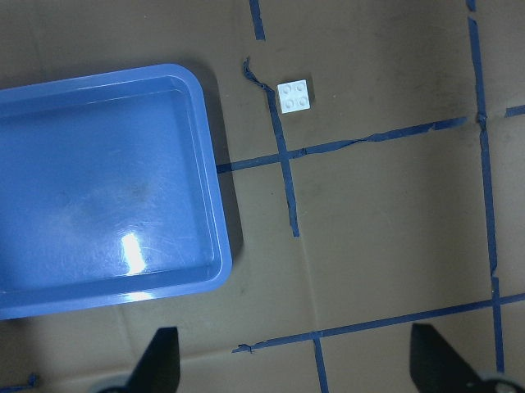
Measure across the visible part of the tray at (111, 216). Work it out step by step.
Physical size ≈ 26.6 cm
Edges: (85, 77), (117, 303)
Size in the image = √((117 - 85)² + (303 - 77)²) = 228 px
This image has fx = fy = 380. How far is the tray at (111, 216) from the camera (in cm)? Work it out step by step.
Depth = focal length × physical size / size in the image = 380 × 26.6 / 228 = 44.3 cm
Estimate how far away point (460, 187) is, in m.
0.466
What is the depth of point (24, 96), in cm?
41.2
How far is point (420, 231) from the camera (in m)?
0.476
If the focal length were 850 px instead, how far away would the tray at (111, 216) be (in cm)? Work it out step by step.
Depth = focal length × physical size / size in the image = 850 × 26.6 / 228 = 99.2 cm
